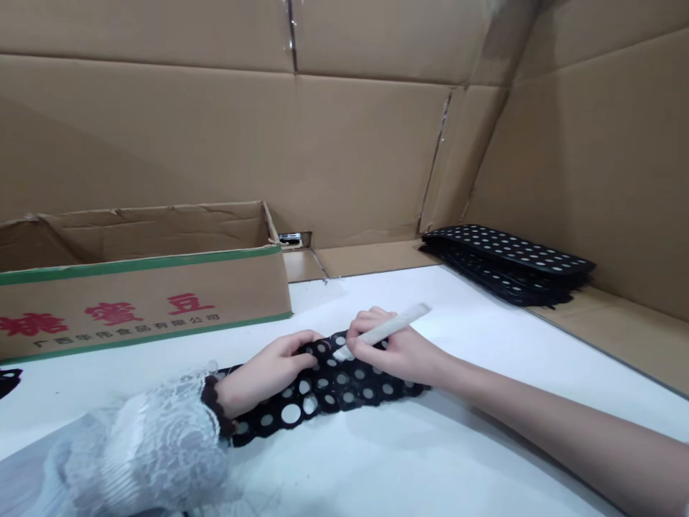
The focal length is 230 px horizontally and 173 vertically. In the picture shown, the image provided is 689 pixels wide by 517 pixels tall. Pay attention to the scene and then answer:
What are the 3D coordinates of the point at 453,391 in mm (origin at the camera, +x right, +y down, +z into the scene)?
(93, 152, 197)

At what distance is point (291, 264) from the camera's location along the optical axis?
0.531m

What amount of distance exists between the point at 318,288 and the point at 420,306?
0.264 m

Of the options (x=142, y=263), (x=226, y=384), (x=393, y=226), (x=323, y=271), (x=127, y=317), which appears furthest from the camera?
(x=393, y=226)

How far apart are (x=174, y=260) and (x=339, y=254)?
0.401 meters

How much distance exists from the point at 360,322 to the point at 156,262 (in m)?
0.230

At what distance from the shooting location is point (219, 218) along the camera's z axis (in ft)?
1.614

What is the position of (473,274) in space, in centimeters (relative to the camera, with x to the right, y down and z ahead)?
(24.9, 4.1, 45.5)

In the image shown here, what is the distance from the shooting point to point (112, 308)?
0.243 metres

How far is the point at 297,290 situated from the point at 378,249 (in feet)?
0.948

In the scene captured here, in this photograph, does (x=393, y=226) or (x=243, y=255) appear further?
(x=393, y=226)

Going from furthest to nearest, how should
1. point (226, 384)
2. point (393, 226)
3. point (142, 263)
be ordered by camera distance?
point (393, 226) → point (142, 263) → point (226, 384)

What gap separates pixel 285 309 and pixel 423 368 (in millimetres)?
211

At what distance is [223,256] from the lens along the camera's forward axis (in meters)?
0.243

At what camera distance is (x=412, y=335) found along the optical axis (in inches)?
8.62

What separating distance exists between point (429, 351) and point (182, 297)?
28.6 centimetres

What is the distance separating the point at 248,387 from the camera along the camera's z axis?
0.593ft

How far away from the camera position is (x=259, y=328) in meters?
0.323

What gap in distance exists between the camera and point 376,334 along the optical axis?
0.726 ft

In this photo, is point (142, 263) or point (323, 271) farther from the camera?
point (323, 271)

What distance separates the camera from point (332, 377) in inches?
9.58

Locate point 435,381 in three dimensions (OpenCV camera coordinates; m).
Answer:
(0.079, 0.142, 0.198)
